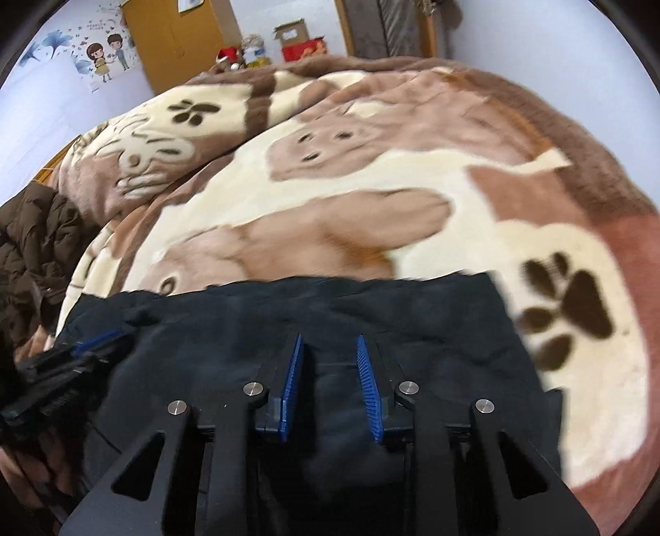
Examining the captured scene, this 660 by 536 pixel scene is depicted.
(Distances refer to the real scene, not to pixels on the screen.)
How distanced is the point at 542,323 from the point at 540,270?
0.054 meters

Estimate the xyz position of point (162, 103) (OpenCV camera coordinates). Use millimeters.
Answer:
(-415, -436, 421)

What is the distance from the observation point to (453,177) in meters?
0.281

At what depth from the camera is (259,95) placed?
0.566 meters

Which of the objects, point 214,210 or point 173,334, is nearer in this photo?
point 173,334

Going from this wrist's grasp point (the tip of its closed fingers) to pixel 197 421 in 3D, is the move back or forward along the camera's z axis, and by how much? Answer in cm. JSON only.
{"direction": "back", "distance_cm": 6.7}

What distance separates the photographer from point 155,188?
46.2 centimetres

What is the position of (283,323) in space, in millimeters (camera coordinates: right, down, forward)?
(-26, 28, 146)

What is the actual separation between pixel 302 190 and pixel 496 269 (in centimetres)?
26.6

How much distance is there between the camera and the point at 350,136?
0.408m

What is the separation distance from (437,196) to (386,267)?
0.121 meters

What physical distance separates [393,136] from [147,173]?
0.525 metres

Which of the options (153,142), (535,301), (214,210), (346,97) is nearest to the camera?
(535,301)

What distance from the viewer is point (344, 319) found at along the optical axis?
144 millimetres

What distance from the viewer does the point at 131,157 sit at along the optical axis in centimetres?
40.0

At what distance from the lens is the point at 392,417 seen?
0.222 feet

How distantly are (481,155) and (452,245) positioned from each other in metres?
0.198

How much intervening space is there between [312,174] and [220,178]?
198 millimetres

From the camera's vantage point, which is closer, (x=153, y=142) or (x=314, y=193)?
(x=314, y=193)

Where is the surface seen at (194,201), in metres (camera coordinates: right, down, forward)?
(-0.241, -0.136, 0.397)

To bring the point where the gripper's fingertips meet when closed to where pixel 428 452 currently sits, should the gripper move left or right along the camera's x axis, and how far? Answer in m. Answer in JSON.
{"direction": "right", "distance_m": 0.024}

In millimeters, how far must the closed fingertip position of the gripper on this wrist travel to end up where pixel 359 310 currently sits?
30

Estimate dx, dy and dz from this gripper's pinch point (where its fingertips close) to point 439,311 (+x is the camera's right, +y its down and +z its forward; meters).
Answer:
(0.064, -0.016, 0.009)

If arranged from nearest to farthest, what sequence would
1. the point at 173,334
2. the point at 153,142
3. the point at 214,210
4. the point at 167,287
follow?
1. the point at 173,334
2. the point at 167,287
3. the point at 214,210
4. the point at 153,142

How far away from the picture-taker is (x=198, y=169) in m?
0.505

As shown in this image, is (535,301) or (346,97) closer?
(535,301)

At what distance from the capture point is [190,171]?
49.4cm
